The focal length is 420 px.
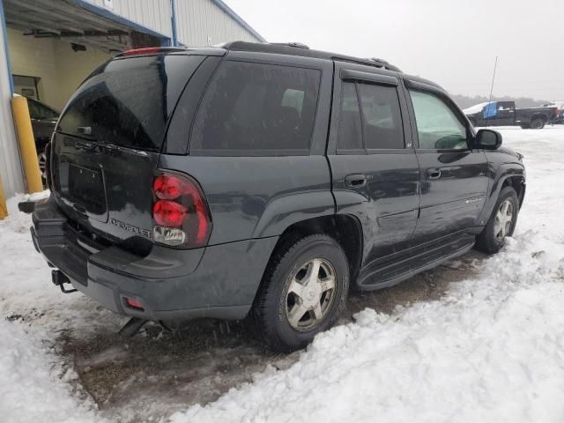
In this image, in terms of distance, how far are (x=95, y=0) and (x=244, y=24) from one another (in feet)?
34.9

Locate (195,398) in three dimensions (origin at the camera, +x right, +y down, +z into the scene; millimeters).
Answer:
(-475, 1025, 2273)

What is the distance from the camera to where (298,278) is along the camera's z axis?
2.66 metres

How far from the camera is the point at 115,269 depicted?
2.10m

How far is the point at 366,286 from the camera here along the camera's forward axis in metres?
3.01

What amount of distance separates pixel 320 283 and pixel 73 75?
1654cm

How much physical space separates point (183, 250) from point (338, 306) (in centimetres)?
127

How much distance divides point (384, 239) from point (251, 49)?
5.30ft

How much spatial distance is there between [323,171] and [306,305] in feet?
2.82

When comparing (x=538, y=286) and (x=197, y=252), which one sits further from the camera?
(x=538, y=286)

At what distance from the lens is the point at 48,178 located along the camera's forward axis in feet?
10.1

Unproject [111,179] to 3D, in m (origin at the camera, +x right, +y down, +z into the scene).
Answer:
(-0.91, -0.17, 2.22)

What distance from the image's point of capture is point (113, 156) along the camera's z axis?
2209 mm

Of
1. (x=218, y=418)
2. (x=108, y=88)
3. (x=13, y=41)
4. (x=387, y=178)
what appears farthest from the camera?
(x=13, y=41)

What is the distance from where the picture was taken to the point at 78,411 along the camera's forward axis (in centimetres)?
213

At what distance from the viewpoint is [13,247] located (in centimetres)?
428

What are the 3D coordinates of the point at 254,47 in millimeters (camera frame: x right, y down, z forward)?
(-165, -979, 2473)

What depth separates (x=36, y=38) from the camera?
14.3 meters

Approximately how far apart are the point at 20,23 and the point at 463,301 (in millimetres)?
13729

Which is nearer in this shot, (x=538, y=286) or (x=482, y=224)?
(x=538, y=286)

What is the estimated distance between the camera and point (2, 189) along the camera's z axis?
17.0 ft

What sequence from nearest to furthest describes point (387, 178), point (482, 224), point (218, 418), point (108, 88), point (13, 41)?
point (218, 418), point (108, 88), point (387, 178), point (482, 224), point (13, 41)

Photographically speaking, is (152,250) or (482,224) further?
(482,224)
